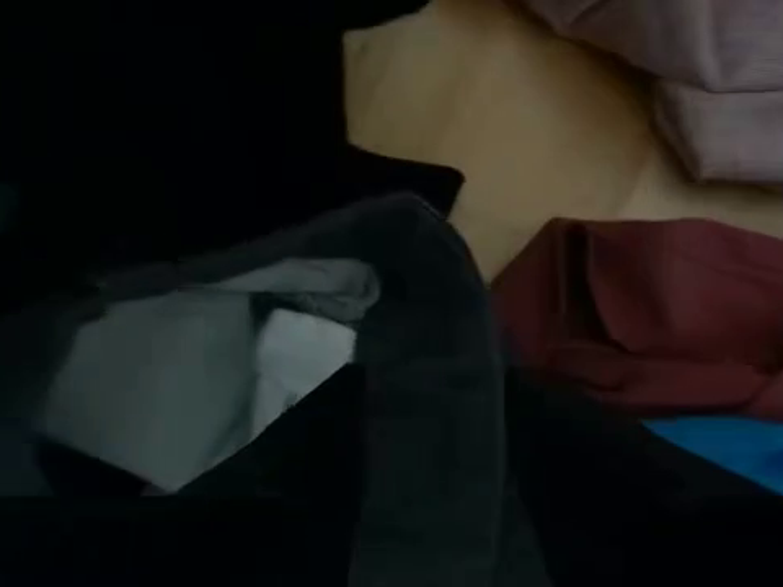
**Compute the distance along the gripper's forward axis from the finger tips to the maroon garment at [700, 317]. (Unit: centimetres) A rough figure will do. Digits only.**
7

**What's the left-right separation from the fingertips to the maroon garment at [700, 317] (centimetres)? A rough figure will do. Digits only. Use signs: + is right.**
10

